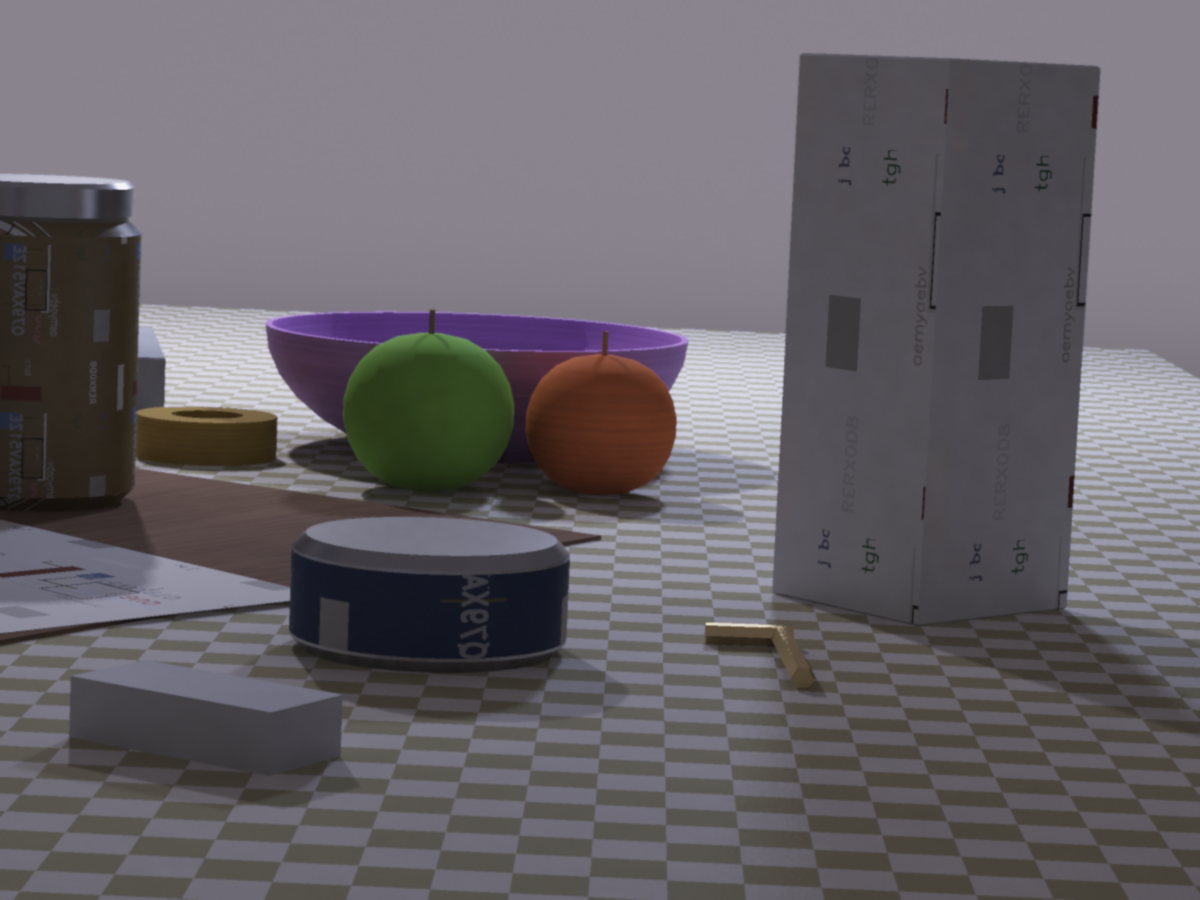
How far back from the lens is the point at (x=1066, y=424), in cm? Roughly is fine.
About 107 cm

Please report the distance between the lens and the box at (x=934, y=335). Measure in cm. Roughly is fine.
About 103 cm

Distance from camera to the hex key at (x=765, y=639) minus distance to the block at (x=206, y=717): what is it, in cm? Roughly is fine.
About 20 cm

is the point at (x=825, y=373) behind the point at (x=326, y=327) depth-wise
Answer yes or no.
No

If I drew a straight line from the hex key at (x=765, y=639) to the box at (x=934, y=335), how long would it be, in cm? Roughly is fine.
About 12 cm

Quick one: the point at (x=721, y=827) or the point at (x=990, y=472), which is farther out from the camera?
The point at (x=990, y=472)

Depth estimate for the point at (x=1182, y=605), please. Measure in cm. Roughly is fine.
About 111 cm

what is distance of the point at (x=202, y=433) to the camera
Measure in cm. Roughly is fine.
About 136 cm

